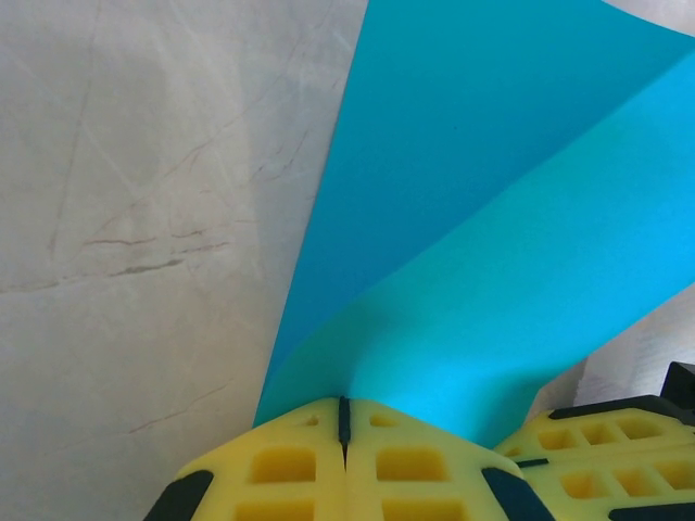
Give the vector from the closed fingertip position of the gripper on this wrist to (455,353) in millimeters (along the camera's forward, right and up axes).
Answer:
(18, 29, 11)

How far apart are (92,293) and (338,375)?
1.97 inches

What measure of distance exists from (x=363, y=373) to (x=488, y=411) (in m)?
0.056

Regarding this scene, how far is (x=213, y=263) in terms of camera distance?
2.76 inches

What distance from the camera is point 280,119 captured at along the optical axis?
7.0cm

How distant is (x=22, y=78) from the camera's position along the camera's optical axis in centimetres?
5.1

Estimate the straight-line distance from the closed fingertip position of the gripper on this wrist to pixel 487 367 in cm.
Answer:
5.0

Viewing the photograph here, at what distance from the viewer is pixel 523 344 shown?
0.128 meters

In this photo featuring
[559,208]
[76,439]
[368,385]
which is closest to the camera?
[76,439]

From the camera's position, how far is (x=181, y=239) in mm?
66

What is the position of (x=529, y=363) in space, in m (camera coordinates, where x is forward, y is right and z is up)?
(0.132, 0.059, -0.032)

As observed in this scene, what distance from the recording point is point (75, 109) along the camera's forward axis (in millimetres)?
55

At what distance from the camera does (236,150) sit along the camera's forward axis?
0.067 m

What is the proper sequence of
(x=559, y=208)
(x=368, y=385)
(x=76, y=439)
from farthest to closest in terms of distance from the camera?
(x=559, y=208) > (x=368, y=385) > (x=76, y=439)

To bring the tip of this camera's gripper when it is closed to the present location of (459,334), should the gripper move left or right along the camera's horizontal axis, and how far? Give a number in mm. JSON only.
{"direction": "right", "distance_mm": 30}

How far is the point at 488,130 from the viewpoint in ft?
0.314

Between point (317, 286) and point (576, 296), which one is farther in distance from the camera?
point (576, 296)

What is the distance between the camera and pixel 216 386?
76 millimetres

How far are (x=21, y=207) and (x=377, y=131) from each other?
5.7 cm

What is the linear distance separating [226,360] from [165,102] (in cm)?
4.4

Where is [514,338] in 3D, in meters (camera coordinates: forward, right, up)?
(0.124, 0.051, -0.022)

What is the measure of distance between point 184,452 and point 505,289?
0.087 meters

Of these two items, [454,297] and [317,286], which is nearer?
[317,286]

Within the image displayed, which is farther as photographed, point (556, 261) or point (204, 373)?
point (556, 261)

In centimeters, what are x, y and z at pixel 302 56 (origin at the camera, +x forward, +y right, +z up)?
(6.9, -0.6, 3.3)

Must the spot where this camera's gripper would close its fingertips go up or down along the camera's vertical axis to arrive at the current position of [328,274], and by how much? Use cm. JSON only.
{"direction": "up", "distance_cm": 3.3}
